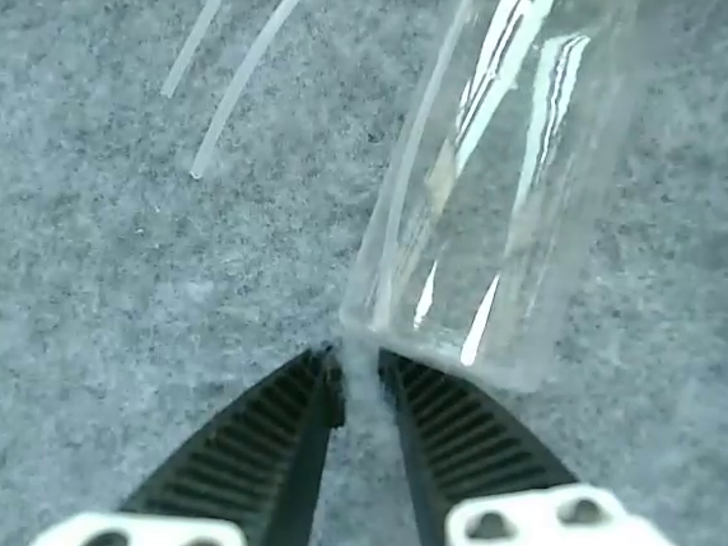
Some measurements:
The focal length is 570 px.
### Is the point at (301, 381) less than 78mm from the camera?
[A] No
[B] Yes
A

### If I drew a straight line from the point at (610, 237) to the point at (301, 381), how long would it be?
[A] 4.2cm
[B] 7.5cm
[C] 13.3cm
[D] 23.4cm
B

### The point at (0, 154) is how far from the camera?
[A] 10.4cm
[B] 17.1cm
B

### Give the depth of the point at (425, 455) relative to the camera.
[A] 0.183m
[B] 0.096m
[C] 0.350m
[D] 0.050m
B

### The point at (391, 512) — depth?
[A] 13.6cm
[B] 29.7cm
A

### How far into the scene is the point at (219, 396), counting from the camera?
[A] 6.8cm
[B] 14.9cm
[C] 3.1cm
B

